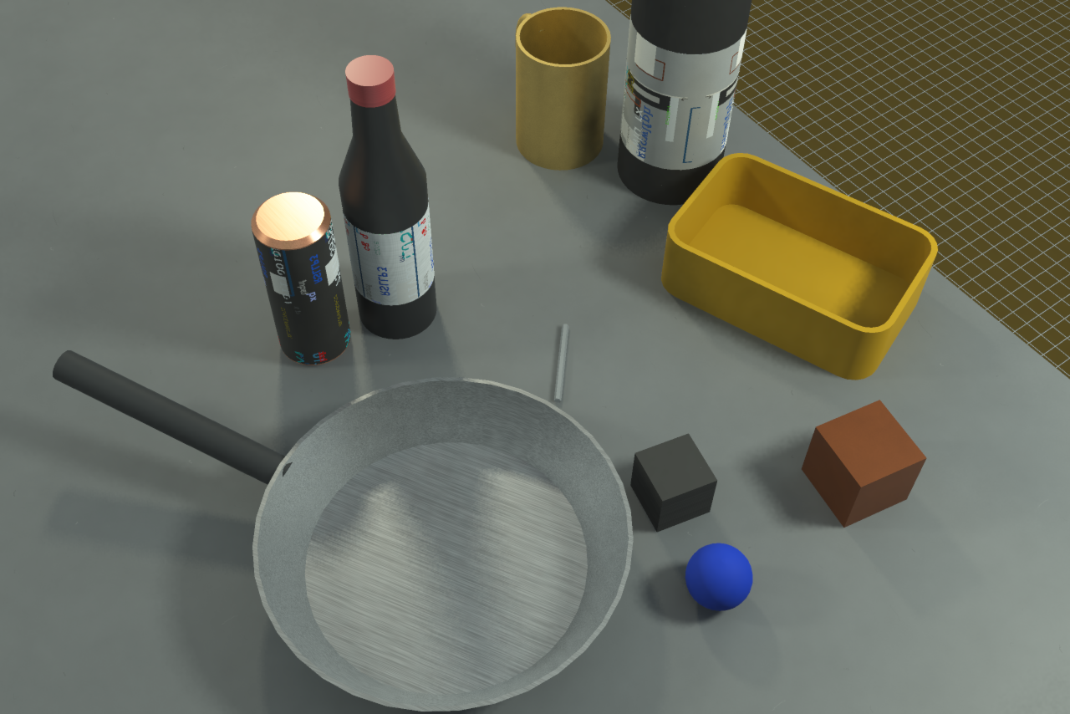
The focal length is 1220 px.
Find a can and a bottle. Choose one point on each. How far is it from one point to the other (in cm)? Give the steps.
Can: at (302, 277), depth: about 82.9 cm
Bottle: at (385, 209), depth: about 81.7 cm
Difference in the image plane: about 7.3 cm
Depth difference = 82.9 - 81.7 = 1.2 cm
Total distance = sqrt(difference in the image plane^2 + depth difference^2) = sqrt(7.3^2 + 1.2^2) = 7.4 cm
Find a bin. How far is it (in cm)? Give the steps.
Location: (800, 259)
Edges: (681, 206), (909, 316)
Size in the image = sqrt((909 - 681)^2 + (316 - 206)^2) = 253 px
Real size: about 18.7 cm
Distance from the camera = focal length * real size / size in the image = 1220 * 18.7 / 253 = 90.2 cm
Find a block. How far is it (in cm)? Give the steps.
Location: (862, 462)
Edges: (819, 493), (905, 431)
Size in the image = sqrt((905 - 819)^2 + (493 - 431)^2) = 106 px
Real size: about 7.1 cm
Distance from the camera = focal length * real size / size in the image = 1220 * 7.1 / 106 = 81.7 cm
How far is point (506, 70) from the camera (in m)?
1.12
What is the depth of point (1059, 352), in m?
1.90
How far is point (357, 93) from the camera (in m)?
0.76
